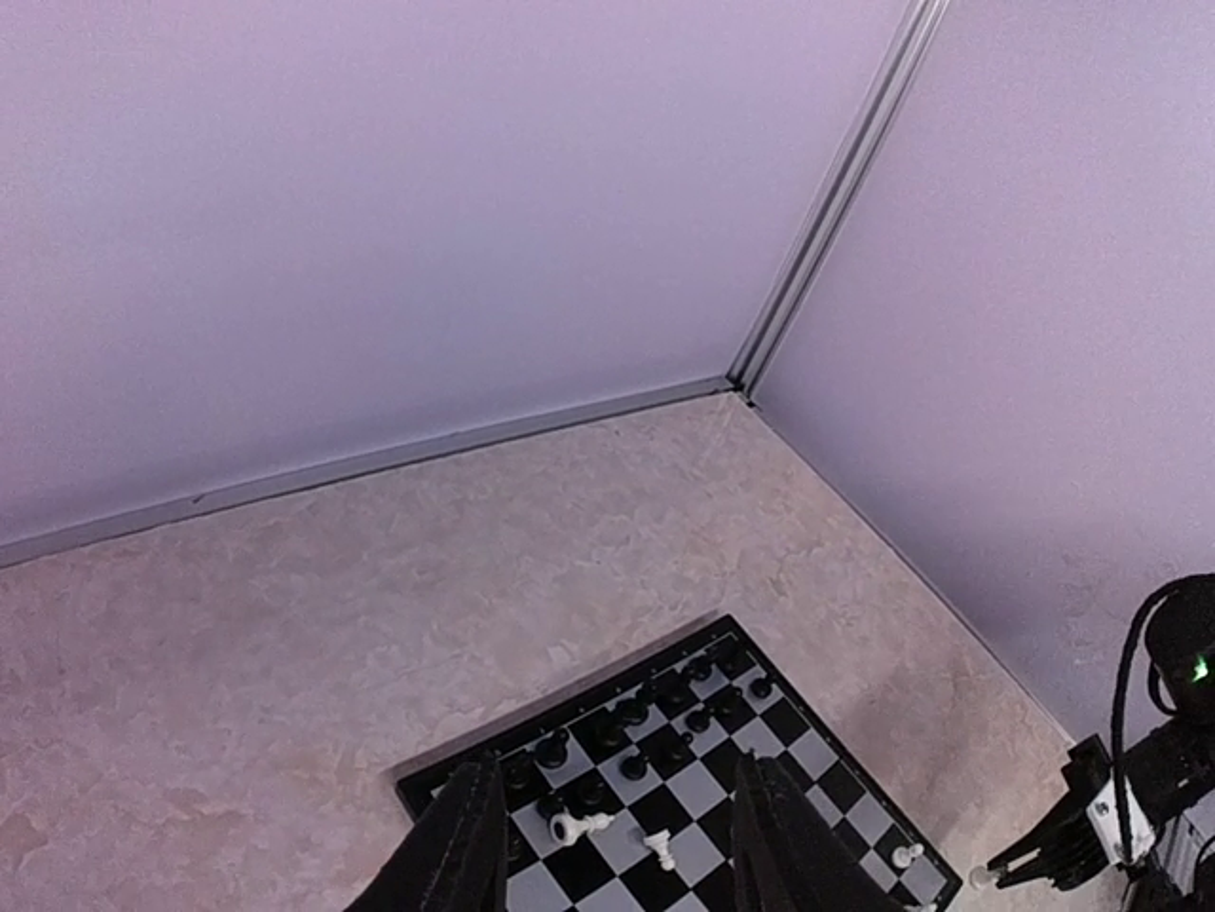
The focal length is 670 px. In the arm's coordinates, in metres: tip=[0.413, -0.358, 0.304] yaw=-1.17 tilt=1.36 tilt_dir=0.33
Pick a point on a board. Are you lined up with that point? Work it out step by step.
Board: pixel (604, 873)
Going straight down, the gripper lands: below the image
Error right in the image: about 0.085 m
Error up in the image: about 0.068 m
Image right, in the arm's axes = (cos(yaw), sin(yaw)) = (cos(-1.17), sin(-1.17)) = (0.390, -0.921)
Image up, in the arm's axes = (-sin(yaw), cos(yaw)) = (0.921, 0.390)
Move = error right * image right + error up * image up = 0.085 * (0.390, -0.921) + 0.068 * (0.921, 0.390) = (0.096, -0.052) m
Target = tip + move = (0.413, -0.358) + (0.096, -0.052) = (0.509, -0.410) m
Distance to move = sqrt(0.096^2 + (-0.052)^2) = 0.109 m
Lined up (within 0.02 m)? 0.109 >= 0.02, so no
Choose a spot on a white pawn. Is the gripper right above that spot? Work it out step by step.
White pawn: pixel (566, 827)
Going straight down, the gripper lands: below the image
Error right in the image: about 0.059 m
Error up in the image: about 0.088 m
Image right, in the arm's axes = (cos(yaw), sin(yaw)) = (cos(-1.17), sin(-1.17)) = (0.390, -0.921)
Image up, in the arm's axes = (-sin(yaw), cos(yaw)) = (0.921, 0.390)
Move = error right * image right + error up * image up = 0.059 * (0.390, -0.921) + 0.088 * (0.921, 0.390) = (0.104, -0.020) m
Target = tip + move = (0.413, -0.358) + (0.104, -0.020) = (0.517, -0.378) m
Distance to move = sqrt(0.104^2 + (-0.020)^2) = 0.106 m
Lined up (within 0.02 m)? 0.106 >= 0.02, so no
